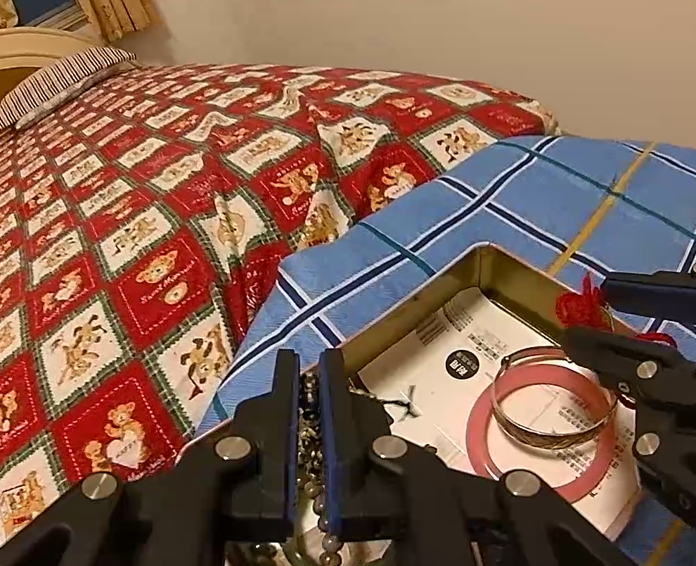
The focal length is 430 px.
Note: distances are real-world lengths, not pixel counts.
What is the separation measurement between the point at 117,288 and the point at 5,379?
14.1cm

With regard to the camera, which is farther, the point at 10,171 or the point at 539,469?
the point at 10,171

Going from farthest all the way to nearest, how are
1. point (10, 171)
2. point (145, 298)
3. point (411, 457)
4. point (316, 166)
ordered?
1. point (10, 171)
2. point (316, 166)
3. point (145, 298)
4. point (411, 457)

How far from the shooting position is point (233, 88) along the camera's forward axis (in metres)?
0.742

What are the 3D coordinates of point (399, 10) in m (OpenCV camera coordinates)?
(0.213, -0.983, 1.344)

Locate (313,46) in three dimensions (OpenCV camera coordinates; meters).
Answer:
(-0.138, -1.085, 1.780)

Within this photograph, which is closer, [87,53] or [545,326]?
[545,326]

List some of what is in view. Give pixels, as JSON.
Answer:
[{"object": "gold bangle", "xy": [552, 403]}, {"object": "grey-green bead necklace", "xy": [325, 548]}, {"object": "pink bangle", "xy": [545, 469]}]

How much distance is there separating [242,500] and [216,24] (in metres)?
2.500

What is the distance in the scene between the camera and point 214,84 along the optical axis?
0.799 m

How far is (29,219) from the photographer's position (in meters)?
0.564

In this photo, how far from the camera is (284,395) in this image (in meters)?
0.099

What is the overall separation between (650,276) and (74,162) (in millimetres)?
893

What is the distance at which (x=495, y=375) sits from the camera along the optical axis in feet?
0.734

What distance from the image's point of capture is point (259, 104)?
61.2 centimetres

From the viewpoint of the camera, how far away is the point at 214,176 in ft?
1.369

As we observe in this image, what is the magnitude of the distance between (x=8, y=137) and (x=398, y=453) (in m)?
1.945

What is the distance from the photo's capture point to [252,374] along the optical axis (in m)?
0.246
